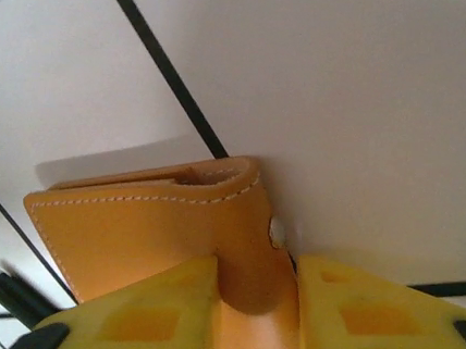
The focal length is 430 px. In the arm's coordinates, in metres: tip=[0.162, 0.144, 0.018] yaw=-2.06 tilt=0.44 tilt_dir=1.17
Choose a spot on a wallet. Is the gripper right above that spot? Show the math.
Wallet: at (157, 231)
Spot straight below the gripper: (258, 279)
Error right in the image ≈ -0.024 m
Error up in the image ≈ 0.007 m
Image right, in the arm's axes = (cos(yaw), sin(yaw)) = (cos(-2.06), sin(-2.06)) = (-0.470, -0.883)
Image up, in the arm's axes = (-sin(yaw), cos(yaw)) = (0.883, -0.470)
Move = error right * image right + error up * image up = -0.024 * (-0.470, -0.883) + 0.007 * (0.883, -0.470) = (0.017, 0.018) m
New position = tip + move = (0.162, 0.144) + (0.017, 0.018) = (0.179, 0.162) m
Length of the move = sqrt(0.017^2 + 0.018^2) = 0.025 m
Lined up (within 0.02 m)? 0.025 >= 0.02, so no
